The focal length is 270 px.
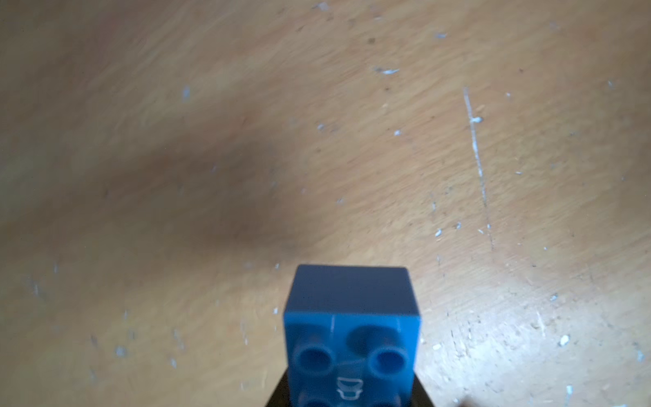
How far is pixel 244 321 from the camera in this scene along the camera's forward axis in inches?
6.53

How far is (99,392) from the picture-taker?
0.578ft

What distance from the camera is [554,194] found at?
5.79 inches

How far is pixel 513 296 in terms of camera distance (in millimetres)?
151

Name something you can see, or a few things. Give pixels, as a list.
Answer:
- long light-blue lego brick (351, 355)

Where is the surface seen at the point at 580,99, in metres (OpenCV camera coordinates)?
(0.139, -0.053, 0.144)

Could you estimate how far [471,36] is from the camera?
14.9cm

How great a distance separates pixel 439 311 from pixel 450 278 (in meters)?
0.02

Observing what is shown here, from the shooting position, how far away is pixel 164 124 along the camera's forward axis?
16.6 cm

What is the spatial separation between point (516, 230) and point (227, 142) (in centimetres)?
17.1

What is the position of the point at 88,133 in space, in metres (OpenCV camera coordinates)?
(-0.136, -0.037, 0.170)

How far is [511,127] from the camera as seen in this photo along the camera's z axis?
0.15 m

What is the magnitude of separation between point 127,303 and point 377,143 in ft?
0.57

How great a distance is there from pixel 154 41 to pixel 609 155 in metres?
0.26

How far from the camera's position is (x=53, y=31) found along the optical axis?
0.17m

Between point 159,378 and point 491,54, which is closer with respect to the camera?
point 491,54

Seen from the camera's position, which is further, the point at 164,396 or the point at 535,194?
the point at 164,396
